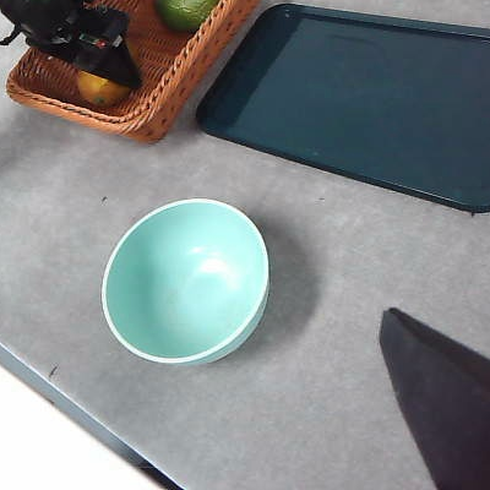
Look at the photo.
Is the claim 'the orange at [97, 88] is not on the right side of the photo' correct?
Yes

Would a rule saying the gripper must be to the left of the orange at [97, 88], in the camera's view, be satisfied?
No

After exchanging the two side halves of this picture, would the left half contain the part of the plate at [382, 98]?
Yes

